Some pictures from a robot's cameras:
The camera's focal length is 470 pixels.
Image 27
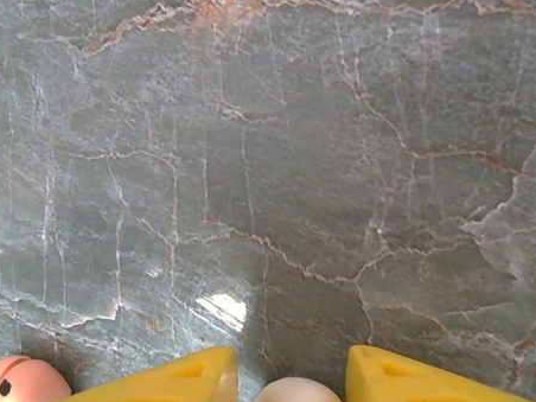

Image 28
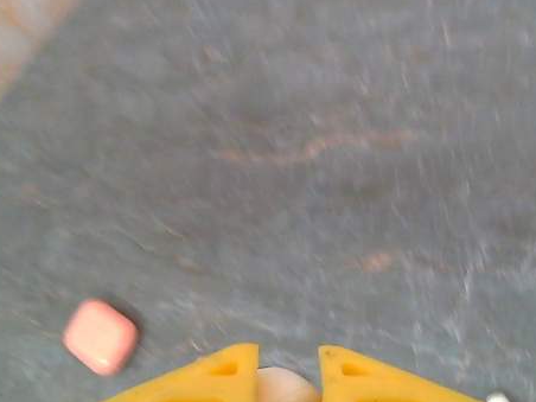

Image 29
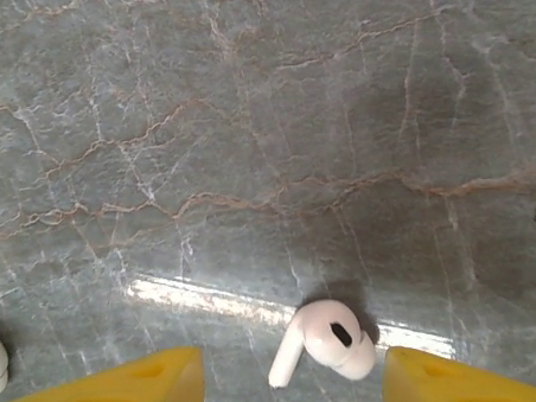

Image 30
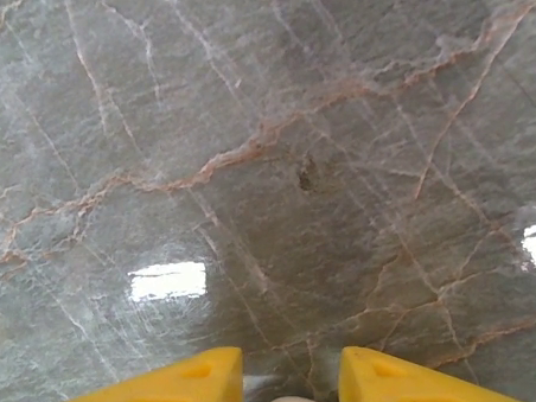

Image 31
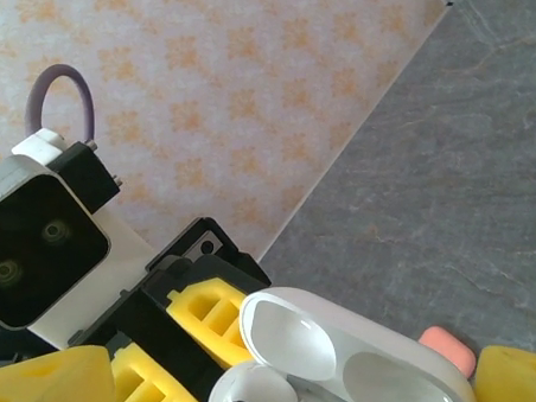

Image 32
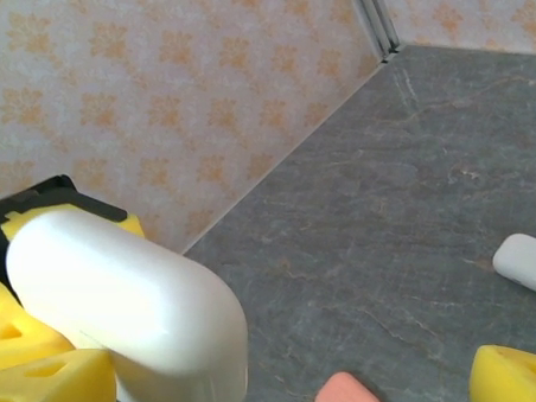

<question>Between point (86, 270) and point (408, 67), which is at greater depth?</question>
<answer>The more distant is point (408, 67).</answer>
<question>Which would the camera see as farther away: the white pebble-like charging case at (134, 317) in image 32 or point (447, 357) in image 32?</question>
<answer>Point (447, 357) in image 32 lies farther out.</answer>
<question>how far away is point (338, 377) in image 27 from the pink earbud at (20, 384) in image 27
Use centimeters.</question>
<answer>That's roughly 7.4 cm.</answer>
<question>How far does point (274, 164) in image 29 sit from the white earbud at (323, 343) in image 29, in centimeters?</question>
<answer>Roughly 4.7 cm in a straight line.</answer>
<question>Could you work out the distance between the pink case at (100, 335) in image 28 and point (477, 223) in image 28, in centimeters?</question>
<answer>approx 29.4 cm</answer>
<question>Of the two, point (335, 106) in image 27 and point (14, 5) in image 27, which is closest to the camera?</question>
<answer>Point (335, 106) in image 27 is the nearer one.</answer>
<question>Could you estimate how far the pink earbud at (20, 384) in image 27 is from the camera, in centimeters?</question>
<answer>About 11.1 cm.</answer>
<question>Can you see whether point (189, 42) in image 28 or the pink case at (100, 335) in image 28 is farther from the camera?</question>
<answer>It's point (189, 42) in image 28.</answer>
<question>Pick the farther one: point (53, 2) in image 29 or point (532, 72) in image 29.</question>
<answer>The more distant is point (53, 2) in image 29.</answer>
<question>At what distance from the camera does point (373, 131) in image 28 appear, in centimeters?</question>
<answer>I'd estimate 37.0 cm.</answer>
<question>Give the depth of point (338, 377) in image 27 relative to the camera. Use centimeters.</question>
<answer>It's roughly 9.5 cm from the lens.</answer>
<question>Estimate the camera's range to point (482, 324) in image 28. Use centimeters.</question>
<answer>Roughly 28.1 cm.</answer>
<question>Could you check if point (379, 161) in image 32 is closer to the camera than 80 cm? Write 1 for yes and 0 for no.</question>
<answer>1</answer>
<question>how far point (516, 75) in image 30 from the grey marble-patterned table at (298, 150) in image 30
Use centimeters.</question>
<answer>Estimated: 3.5 cm.</answer>
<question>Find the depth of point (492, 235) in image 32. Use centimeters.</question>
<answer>I'd estimate 44.7 cm.</answer>
